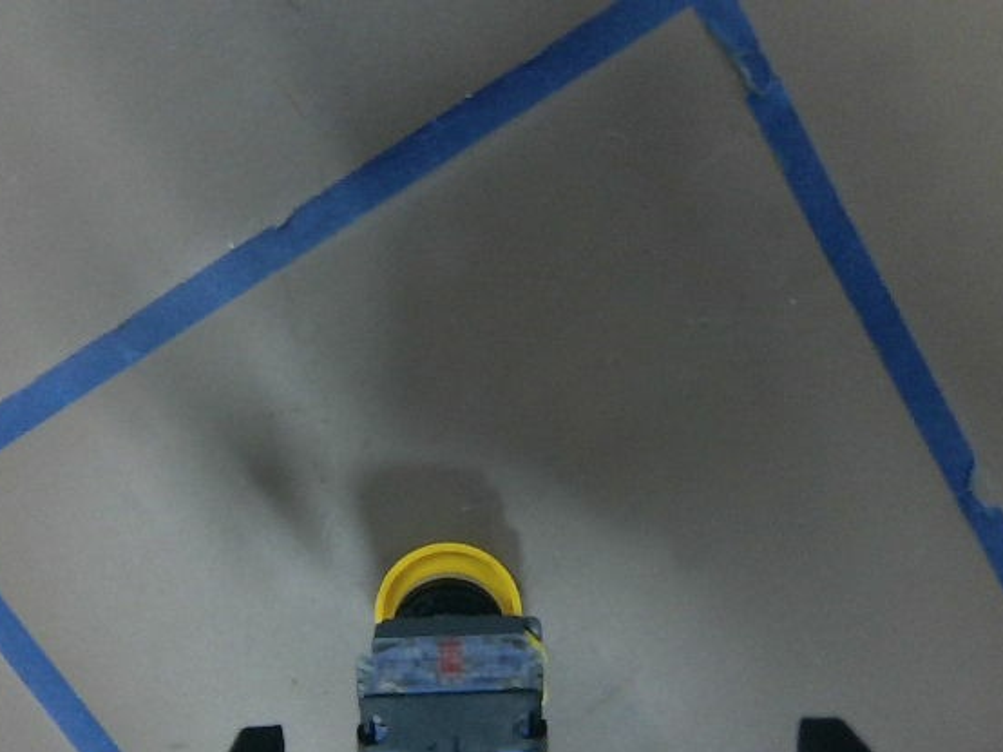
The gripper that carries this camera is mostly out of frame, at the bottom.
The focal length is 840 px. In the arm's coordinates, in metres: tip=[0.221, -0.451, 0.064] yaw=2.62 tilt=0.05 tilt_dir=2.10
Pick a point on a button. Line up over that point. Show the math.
Button: pixel (448, 700)
Spot straight below the gripper: (535, 739)
Gap right in the image ≈ -0.017 m
Gap up in the image ≈ 0.009 m
Image right, in the arm's axes = (cos(yaw), sin(yaw)) = (cos(2.62), sin(2.62)) = (-0.867, 0.498)
Image up, in the arm's axes = (-sin(yaw), cos(yaw)) = (-0.498, -0.867)
Move = gap right × image right + gap up × image up = -0.017 × (-0.867, 0.498) + 0.009 × (-0.498, -0.867) = (0.010, -0.016) m
New position = tip + move = (0.221, -0.451) + (0.010, -0.016) = (0.231, -0.467) m
Length of the move = √(0.010² + (-0.016)²) = 0.019 m
Lined up before the move (within 0.02 m)? 0.019 < 0.02, so yes
